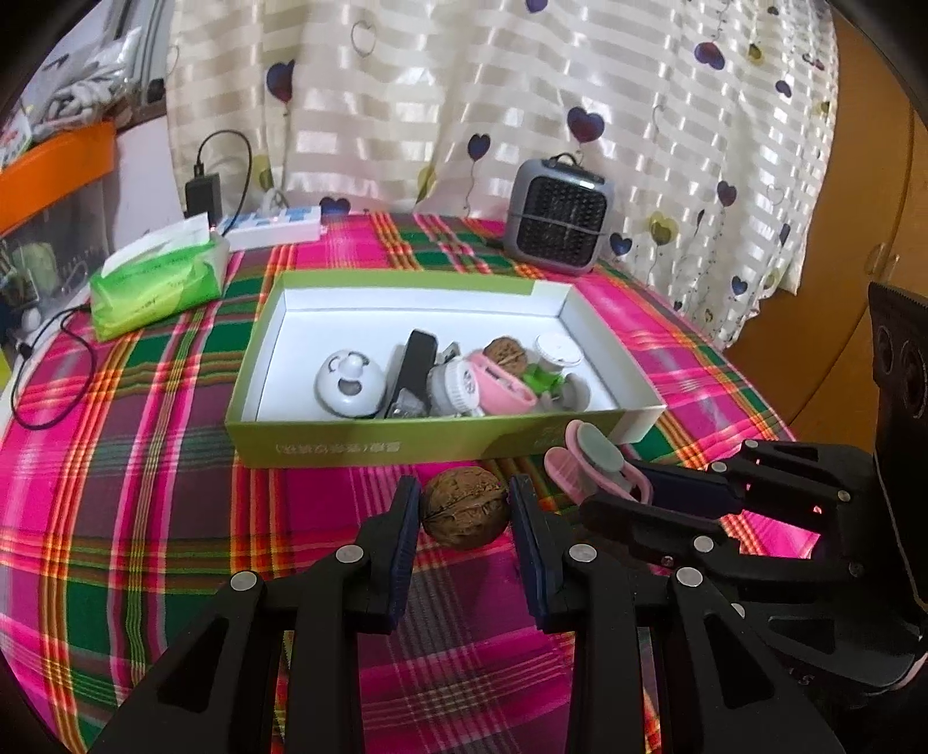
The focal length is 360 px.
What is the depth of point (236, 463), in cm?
15.4
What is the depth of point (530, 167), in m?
0.331
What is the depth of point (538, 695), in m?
0.103
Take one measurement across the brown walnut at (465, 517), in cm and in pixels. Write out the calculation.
True size ~ 2.7 cm
Opposite edges: (459, 467), (469, 550)
Size in the image = sqrt((469 - 459)**2 + (550 - 467)**2) = 84 px
